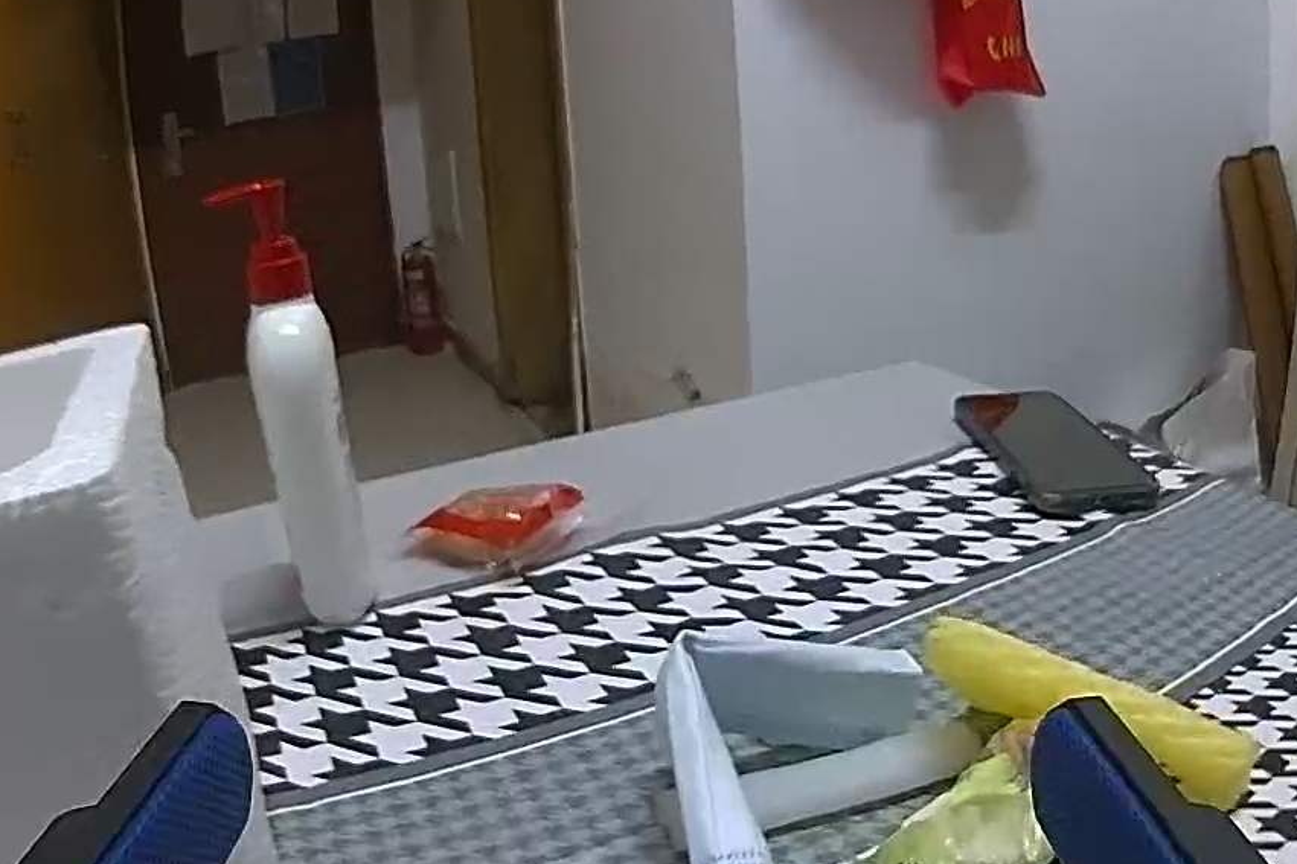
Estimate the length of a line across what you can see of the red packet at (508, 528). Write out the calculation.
Actual size ~ 8.7 cm
Edge pixels: (409, 535), (575, 524)
Apparent size = sqrt((575 - 409)**2 + (535 - 524)**2) = 166 px
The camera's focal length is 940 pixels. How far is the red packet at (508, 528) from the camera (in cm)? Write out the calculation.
Distance = focal length * actual size / apparent size = 940 * 8.7 / 166 = 49.3 cm
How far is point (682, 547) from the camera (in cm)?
46.3
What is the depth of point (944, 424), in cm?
59.5
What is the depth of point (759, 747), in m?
0.319
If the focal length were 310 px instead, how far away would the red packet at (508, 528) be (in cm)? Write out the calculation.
Distance = focal length * actual size / apparent size = 310 * 8.7 / 166 = 16.2 cm
